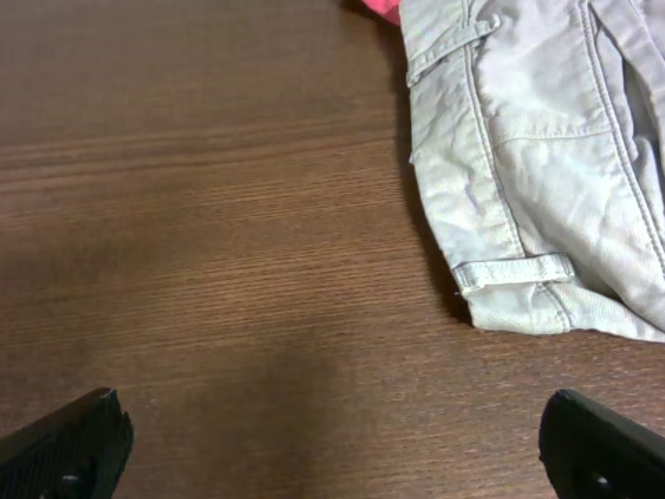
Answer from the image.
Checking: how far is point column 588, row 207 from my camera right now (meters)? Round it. About 0.18 m.
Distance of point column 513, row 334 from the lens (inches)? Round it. About 8 in.
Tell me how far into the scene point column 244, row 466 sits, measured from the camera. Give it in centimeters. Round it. About 17 cm.
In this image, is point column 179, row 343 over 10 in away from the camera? No.
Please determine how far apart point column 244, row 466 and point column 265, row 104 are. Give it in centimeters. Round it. About 20 cm.
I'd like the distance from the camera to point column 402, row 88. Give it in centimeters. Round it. About 27 cm.
